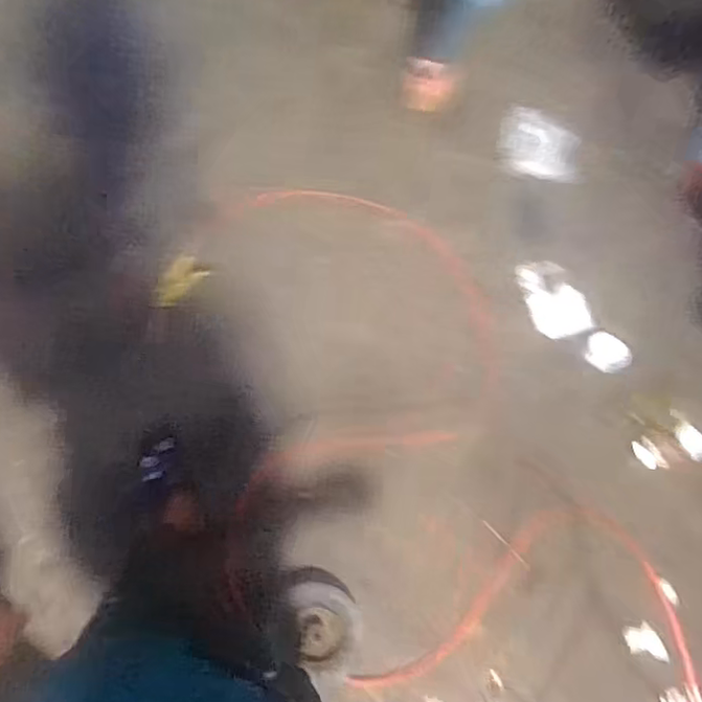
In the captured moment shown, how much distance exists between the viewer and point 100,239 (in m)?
1.359

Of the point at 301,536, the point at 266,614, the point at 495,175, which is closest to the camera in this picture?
the point at 266,614

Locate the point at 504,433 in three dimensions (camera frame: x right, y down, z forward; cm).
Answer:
(32.3, 18.6, 143.5)

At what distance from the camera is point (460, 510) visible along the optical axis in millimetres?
1392

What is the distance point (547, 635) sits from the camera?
135.7cm

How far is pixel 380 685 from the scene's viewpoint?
4.063ft

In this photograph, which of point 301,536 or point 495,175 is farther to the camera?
point 495,175

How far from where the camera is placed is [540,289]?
1.506 m

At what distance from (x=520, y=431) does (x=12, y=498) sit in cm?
110.5

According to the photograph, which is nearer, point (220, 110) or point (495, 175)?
point (220, 110)

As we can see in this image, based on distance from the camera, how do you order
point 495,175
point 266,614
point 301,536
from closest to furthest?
point 266,614 → point 301,536 → point 495,175

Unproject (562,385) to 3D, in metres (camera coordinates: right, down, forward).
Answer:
(0.444, 0.084, 1.467)

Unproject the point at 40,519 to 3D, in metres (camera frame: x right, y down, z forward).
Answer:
(-0.666, 0.362, 1.259)

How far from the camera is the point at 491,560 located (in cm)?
136.7

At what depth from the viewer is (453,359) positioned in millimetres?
1451

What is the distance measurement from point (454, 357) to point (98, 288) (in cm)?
79.3

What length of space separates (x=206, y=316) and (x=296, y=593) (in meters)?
0.625

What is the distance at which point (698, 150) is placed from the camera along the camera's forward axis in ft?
5.425

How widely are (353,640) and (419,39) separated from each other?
1.311 m

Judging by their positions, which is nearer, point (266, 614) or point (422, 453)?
point (266, 614)

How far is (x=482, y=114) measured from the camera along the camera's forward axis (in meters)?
1.534

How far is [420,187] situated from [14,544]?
3.982 ft

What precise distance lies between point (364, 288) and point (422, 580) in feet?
2.107
